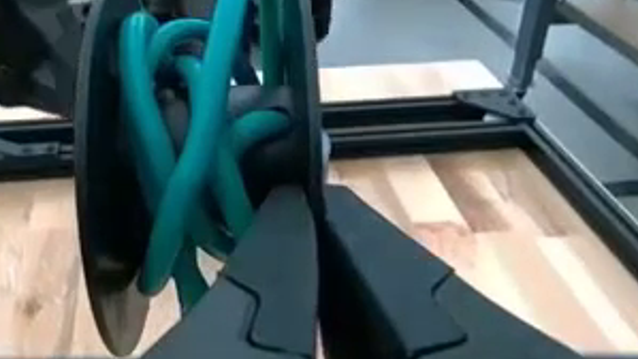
Q: Is point x=310, y=298 located more distant from the camera compared to point x=133, y=58? True or false?
A: False.
Q: Is point x=611, y=148 located more distant from the camera compared to the coil @ x=195, y=133? True or false?
A: True.
Q: Is point x=233, y=210 located more distant from the camera compared to point x=636, y=118? True or false?
A: False.
Q: Is point x=26, y=1 located more distant from the camera compared to point x=508, y=129? True or false?
A: False.
Q: What distance separates the coil @ x=195, y=133 from point x=508, y=129? Use centimeters.
A: 58.9 centimeters.
